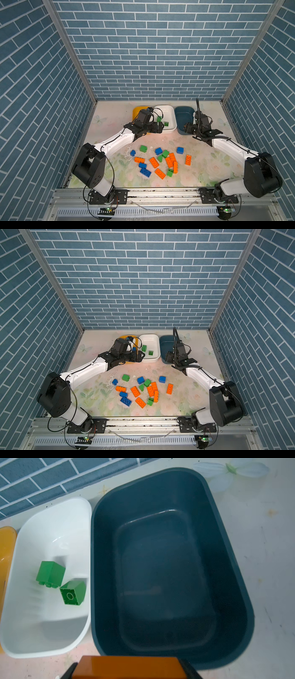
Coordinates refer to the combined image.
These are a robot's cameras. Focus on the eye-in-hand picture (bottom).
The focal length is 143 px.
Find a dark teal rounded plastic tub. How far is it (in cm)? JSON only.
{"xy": [162, 564], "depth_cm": 23.3}
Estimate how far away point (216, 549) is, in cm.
17.3
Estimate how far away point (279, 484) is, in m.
0.219
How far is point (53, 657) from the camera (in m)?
0.254
